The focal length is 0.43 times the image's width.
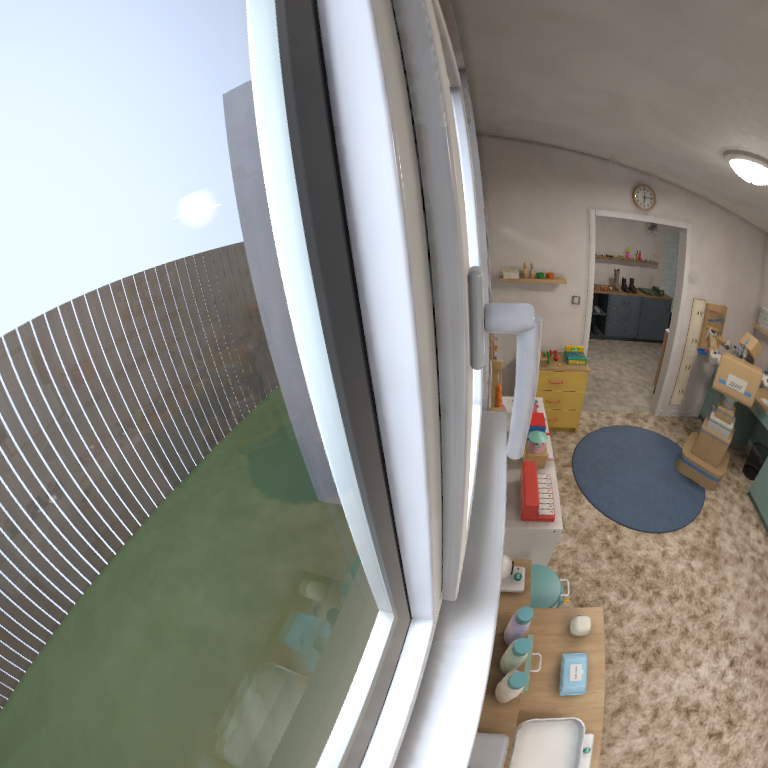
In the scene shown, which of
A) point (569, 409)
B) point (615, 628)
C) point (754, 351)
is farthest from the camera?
point (569, 409)

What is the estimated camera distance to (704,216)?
1.726 metres

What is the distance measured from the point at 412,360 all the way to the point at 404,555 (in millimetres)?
193

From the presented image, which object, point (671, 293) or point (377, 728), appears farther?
point (671, 293)

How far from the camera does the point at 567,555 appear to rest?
1.791 meters

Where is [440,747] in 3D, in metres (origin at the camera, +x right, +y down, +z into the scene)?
(0.066, 0.427, 0.213)

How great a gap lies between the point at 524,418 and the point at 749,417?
159.20 inches

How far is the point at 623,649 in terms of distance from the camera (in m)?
1.089

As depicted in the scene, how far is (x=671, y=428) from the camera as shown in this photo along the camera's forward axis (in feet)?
8.461

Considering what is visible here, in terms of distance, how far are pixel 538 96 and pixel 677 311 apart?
250.5cm

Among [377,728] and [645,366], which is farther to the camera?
[645,366]

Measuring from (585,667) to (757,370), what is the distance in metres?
2.527

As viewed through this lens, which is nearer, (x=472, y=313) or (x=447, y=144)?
(x=447, y=144)

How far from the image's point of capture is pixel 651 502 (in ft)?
6.318

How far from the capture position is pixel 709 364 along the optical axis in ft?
7.621

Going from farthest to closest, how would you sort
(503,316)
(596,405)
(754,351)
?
(596,405), (754,351), (503,316)

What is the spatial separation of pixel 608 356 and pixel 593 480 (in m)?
2.748

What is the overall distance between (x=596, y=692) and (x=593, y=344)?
5114mm

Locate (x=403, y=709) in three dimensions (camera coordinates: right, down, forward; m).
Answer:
(0.022, 0.362, 0.239)

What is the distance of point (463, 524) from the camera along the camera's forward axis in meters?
0.290

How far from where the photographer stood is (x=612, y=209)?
2.095 meters

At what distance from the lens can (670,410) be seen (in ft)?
8.903

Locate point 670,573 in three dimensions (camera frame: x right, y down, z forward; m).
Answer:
(1.947, 1.288, 1.372)
